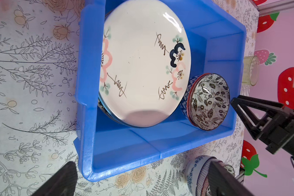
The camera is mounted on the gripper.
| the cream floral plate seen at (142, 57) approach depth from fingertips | 18.7 cm. |
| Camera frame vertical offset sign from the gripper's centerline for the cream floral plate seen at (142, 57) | Up. |
